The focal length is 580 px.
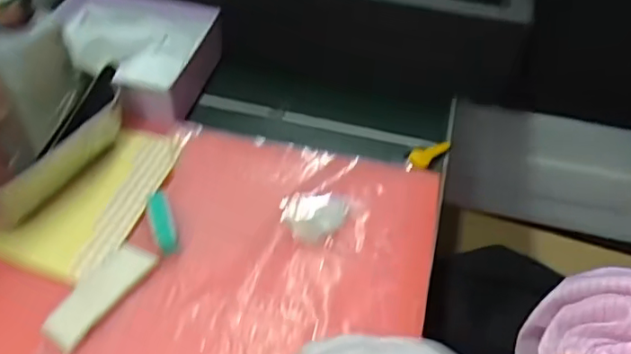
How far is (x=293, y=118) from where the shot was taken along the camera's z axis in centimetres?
46.7

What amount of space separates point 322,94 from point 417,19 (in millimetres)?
119

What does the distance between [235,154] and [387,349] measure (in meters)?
0.239

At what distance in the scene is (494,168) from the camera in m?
0.899

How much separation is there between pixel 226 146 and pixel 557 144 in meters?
0.658

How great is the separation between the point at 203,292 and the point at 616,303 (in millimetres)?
227

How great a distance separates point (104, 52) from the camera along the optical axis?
17.52 inches

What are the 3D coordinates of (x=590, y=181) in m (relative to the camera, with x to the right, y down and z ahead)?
(0.451, 0.008, 0.952)

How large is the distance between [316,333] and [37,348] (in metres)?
0.154

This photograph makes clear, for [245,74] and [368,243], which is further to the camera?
[245,74]

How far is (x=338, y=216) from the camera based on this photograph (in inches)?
15.13

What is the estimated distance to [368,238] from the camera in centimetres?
38.1

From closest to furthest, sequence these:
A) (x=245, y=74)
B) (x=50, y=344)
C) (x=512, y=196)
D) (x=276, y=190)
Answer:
(x=50, y=344) < (x=276, y=190) < (x=245, y=74) < (x=512, y=196)

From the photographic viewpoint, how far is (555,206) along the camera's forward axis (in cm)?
99.6

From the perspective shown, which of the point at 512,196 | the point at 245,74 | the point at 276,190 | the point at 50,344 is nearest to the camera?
the point at 50,344

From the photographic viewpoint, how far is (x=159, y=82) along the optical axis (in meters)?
0.459

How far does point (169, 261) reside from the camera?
0.359 metres

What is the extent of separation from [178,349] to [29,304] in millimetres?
94

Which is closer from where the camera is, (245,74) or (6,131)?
(6,131)

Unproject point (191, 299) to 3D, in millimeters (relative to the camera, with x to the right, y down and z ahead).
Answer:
(-75, 73, 347)

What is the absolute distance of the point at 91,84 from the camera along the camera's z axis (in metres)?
0.406

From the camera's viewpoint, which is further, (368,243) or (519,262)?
(519,262)

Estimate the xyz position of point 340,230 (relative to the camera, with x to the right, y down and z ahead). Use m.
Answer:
(0.016, 0.035, 0.384)
